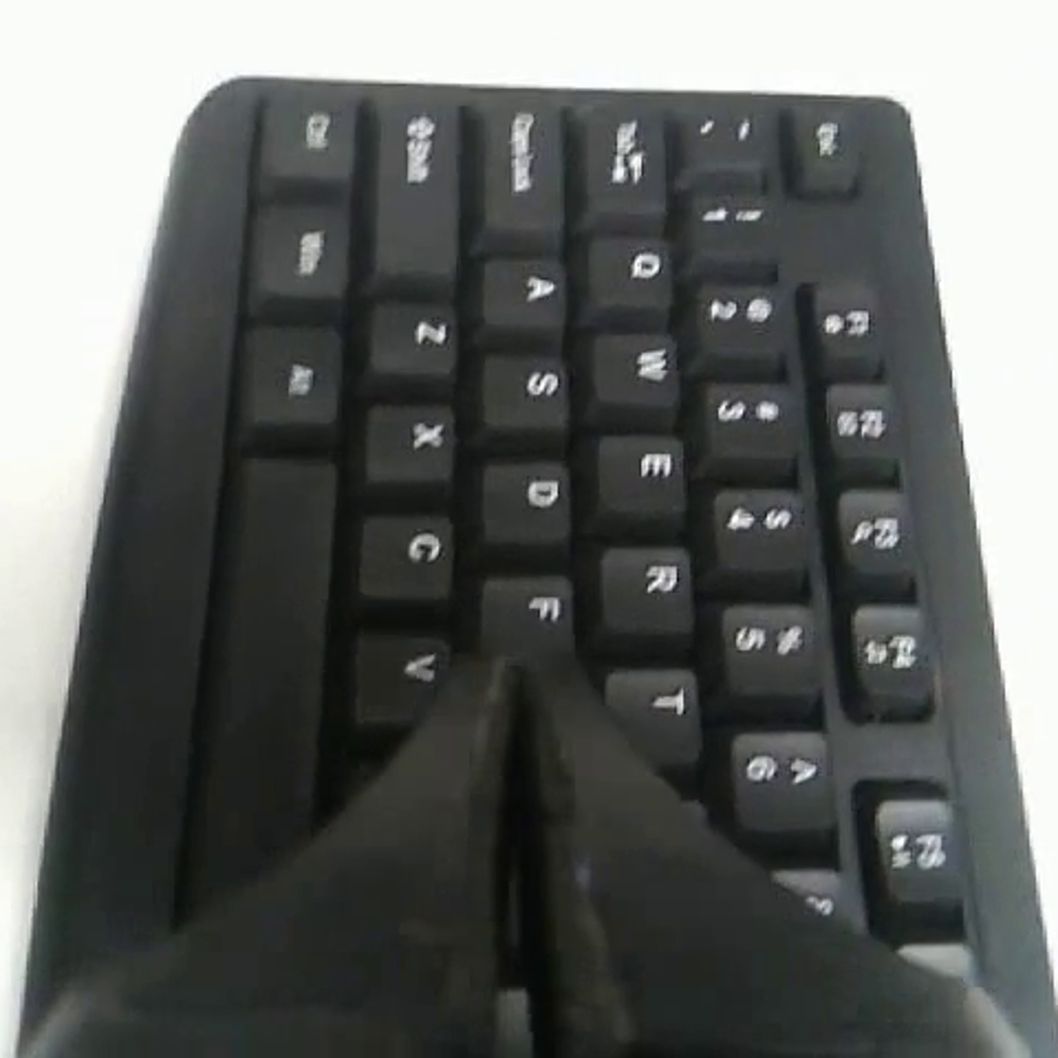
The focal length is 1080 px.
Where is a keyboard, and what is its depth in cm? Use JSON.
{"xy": [508, 369], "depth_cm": 18.2}
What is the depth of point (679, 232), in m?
0.20
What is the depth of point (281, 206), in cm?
19.2
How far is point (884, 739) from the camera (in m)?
0.17
